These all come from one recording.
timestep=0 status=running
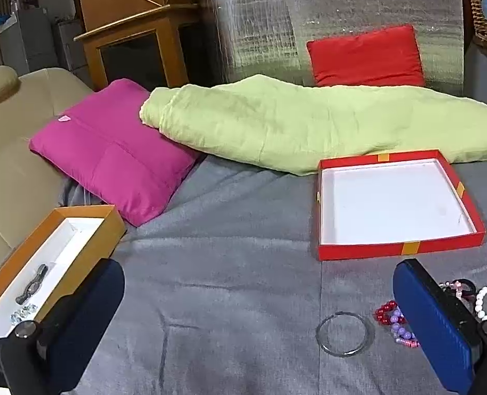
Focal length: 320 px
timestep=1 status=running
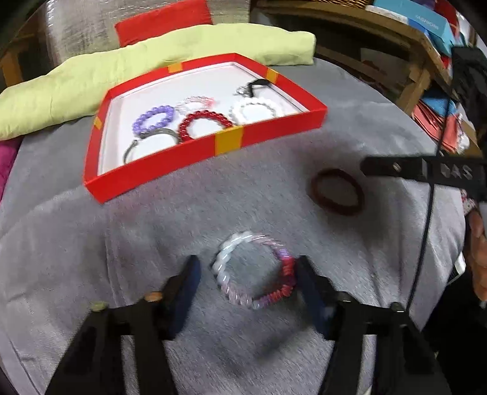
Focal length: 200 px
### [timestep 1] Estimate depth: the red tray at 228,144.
177 millimetres

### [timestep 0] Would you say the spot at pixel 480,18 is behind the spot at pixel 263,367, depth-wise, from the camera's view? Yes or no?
yes

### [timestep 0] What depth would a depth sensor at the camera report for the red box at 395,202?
521 millimetres

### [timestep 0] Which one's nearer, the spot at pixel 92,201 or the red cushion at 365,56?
the spot at pixel 92,201

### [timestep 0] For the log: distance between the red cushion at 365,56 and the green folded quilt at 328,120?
509 millimetres

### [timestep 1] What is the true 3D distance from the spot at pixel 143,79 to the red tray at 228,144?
273 millimetres

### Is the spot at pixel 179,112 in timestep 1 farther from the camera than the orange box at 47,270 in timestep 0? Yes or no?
no

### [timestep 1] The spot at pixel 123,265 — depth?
118 millimetres

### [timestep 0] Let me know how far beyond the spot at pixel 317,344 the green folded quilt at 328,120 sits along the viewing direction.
339 millimetres

